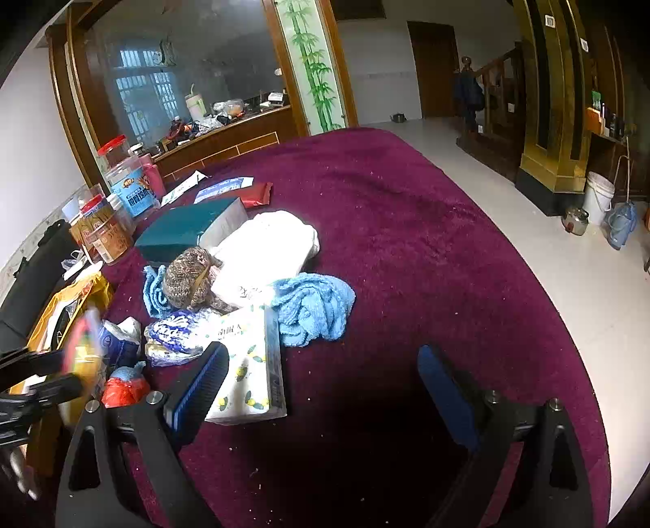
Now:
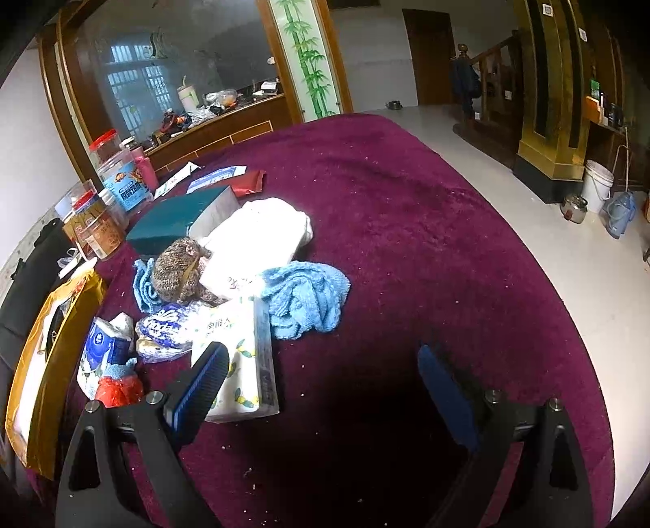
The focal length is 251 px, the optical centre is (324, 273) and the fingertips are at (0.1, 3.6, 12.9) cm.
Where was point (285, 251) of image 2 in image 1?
[294, 262]
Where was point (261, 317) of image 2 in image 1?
[271, 324]
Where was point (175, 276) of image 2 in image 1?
[187, 283]
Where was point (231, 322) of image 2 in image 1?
[242, 329]
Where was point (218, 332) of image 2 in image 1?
[229, 338]
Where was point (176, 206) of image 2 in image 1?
[186, 215]
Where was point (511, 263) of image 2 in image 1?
[509, 276]
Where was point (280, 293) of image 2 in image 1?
[290, 302]
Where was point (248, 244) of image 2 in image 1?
[258, 255]
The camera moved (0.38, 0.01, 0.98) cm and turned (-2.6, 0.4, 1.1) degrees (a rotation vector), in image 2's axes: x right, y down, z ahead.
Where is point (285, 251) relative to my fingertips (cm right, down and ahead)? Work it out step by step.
Same point in image 1: (294, 262)
Lens distortion: small
Without the rotation = (294, 262) rotated by (2.6, -0.4, -1.1) degrees = (292, 251)
Shift in x = 292 − 285 = 7 px, too small to triangulate
Depth ≈ 18.7 cm
Right of the camera = (x − centre x) × depth ÷ focal length = (285 − 324) × 18.7 ÷ 251 = -2.9 cm
Down from the camera = (y − centre y) × depth ÷ focal length = (251 − 273) × 18.7 ÷ 251 = -1.6 cm
From the fingertips = (right, down, depth) − fingertips = (-2.9, -1.6, 18.7) − (0.1, 3.6, 12.9) = (-3.0, -5.2, 5.8) cm
Would closing now pinch that exact spot? no
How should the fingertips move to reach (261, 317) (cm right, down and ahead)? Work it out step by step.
Same point in image 1: (271, 324)
Lens distortion: small
Without the rotation = (271, 324) rotated by (2.6, -0.4, -1.1) degrees = (270, 313)
Shift in x = 270 − 261 = 9 px, too small to triangulate
Depth ≈ 14.9 cm
Right of the camera ≈ -3.9 cm
Down from the camera ≈ 2.7 cm
From the fingertips = (right, down, depth) − fingertips = (-3.9, 2.7, 14.9) − (0.1, 3.6, 12.9) = (-4.0, -0.9, 2.0) cm
Would closing now pinch that exact spot? no
